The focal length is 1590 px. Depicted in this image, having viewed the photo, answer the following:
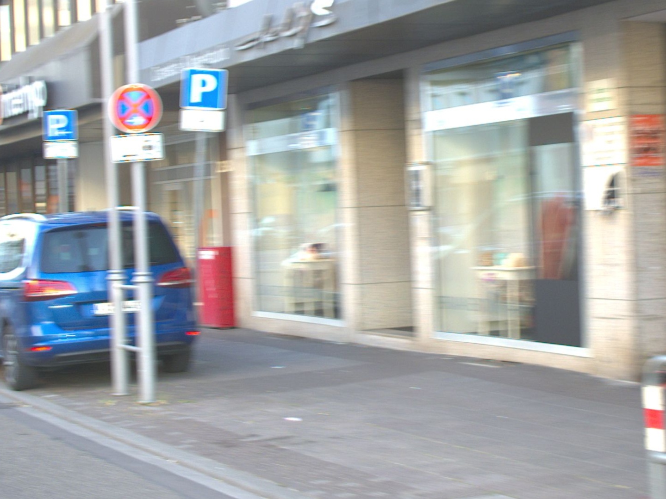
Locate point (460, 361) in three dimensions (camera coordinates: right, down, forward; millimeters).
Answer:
(1207, 1056, 15059)

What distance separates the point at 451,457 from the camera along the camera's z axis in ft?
32.8

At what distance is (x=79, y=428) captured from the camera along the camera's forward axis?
12564 millimetres

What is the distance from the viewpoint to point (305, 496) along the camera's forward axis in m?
9.01

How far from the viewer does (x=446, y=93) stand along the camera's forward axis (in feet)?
53.1

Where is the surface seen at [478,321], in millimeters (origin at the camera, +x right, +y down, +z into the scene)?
(1504, 735, 16382)

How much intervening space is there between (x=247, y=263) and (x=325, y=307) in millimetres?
1301

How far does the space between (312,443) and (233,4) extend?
32.5 feet

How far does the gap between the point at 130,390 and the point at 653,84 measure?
5372mm

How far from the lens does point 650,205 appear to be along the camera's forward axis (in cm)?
1297

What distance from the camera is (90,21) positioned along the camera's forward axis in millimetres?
24619

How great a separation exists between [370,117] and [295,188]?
11.1 ft

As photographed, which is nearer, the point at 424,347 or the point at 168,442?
the point at 168,442

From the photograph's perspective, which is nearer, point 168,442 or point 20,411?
point 168,442

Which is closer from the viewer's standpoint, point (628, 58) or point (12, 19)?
point (628, 58)

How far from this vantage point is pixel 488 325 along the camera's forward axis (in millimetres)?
16358

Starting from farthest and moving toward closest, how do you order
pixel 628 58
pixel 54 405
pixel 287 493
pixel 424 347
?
pixel 424 347
pixel 54 405
pixel 628 58
pixel 287 493

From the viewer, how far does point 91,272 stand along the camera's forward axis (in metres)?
15.2

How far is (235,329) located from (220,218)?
22.2 ft

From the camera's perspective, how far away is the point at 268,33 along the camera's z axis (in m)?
16.5

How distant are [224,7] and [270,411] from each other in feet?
27.7

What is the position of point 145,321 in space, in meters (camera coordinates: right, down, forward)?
(-1.82, 0.69, 15.39)

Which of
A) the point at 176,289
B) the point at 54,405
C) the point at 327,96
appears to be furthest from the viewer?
the point at 327,96
